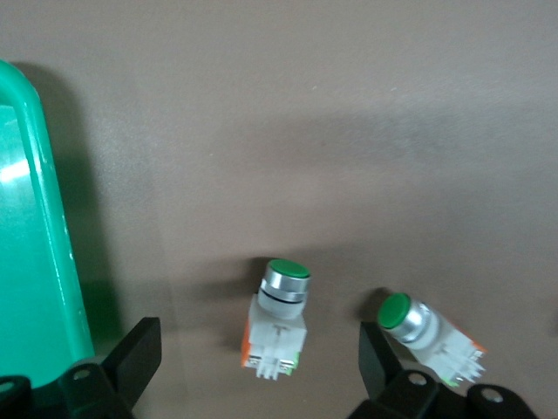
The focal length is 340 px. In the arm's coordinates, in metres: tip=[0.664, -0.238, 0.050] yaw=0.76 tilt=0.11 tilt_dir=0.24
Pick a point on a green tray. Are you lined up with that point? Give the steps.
Green tray: pixel (45, 336)
Spot straight below the gripper: (259, 318)
Offset right in the image ≈ -0.133 m
Offset up in the image ≈ -0.018 m
Image right, in the arm's axes = (cos(yaw), sin(yaw)) = (cos(0.76), sin(0.76)) = (0.725, 0.689)
Image up, in the arm's axes = (-sin(yaw), cos(yaw)) = (-0.689, 0.725)
Move = offset right × image right + offset up × image up = -0.133 × (0.725, 0.689) + (-0.018) × (-0.689, 0.725) = (-0.084, -0.105) m
Goal = tip + move = (0.664, -0.238) + (-0.084, -0.105) = (0.580, -0.343) m
Length of the move = √((-0.084)² + (-0.105)²) = 0.134 m
Lined up (within 0.02 m)? 0.134 ≥ 0.02, so no
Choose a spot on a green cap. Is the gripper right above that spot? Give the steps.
Green cap: pixel (394, 310)
Spot straight below the gripper: (259, 318)
Offset right in the image ≈ 0.084 m
Offset up in the image ≈ -0.006 m (measured parallel to the ground, though from here the point appears above the landing spot)
Image right, in the arm's axes = (cos(yaw), sin(yaw)) = (cos(0.76), sin(0.76)) = (0.725, 0.689)
Image up, in the arm's axes = (-sin(yaw), cos(yaw)) = (-0.689, 0.725)
Move = offset right × image right + offset up × image up = 0.084 × (0.725, 0.689) + (-0.006) × (-0.689, 0.725) = (0.065, 0.054) m
Goal = tip + move = (0.664, -0.238) + (0.065, 0.054) = (0.729, -0.184) m
Length of the move = √(0.065² + 0.054²) = 0.085 m
Lined up (within 0.02 m)? 0.085 ≥ 0.02, so no
